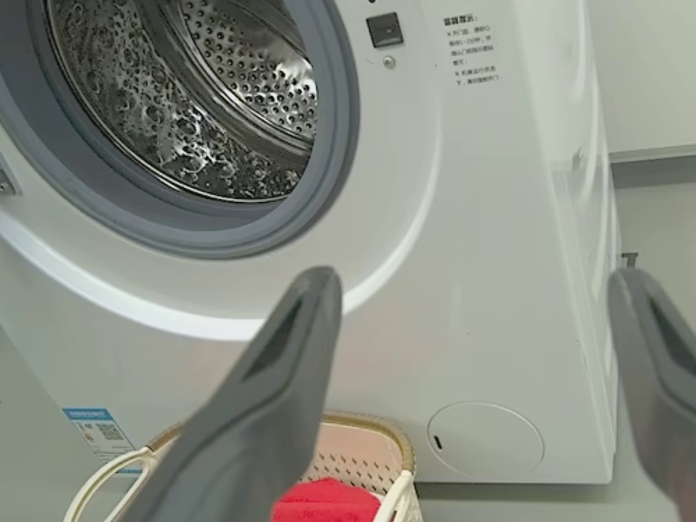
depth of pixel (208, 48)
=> 74.6 centimetres.
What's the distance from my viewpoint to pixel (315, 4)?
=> 42.6 centimetres.
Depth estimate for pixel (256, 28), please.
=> 75.6 centimetres.
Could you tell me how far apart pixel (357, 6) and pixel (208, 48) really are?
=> 36.6 centimetres.
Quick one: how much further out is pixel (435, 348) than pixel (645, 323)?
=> 44.6 centimetres.
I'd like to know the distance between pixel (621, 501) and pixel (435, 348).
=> 22.1 centimetres.
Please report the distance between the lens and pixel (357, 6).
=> 42.0 centimetres.
